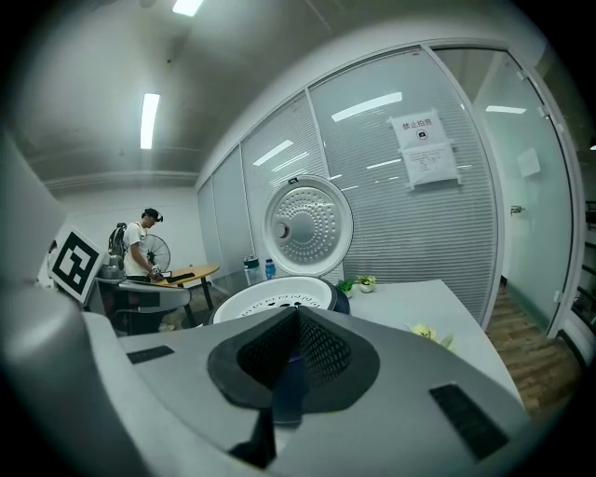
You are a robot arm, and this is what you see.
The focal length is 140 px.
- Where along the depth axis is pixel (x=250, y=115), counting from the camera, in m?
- Its depth is about 1.398 meters.
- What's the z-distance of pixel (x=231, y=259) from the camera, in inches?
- 84.5 inches, roughly.
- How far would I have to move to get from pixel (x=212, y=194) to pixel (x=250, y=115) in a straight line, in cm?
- I get 150.0 centimeters.
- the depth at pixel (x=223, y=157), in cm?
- Around 188.7 centimeters.
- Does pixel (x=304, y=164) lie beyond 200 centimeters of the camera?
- No
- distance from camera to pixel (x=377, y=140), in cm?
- 72.7 centimeters, roughly.
